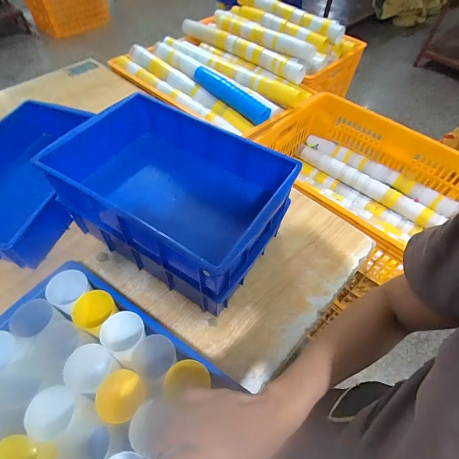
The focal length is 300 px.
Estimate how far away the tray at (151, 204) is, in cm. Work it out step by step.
Endpoints: (38, 153), (243, 284)
True size ~ 47.8 cm
Apparent size = sqrt((243 - 38)**2 + (284 - 153)**2) = 243 px
Depth = focal length * true size / apparent size = 300 * 47.8 / 243 = 59.0 cm
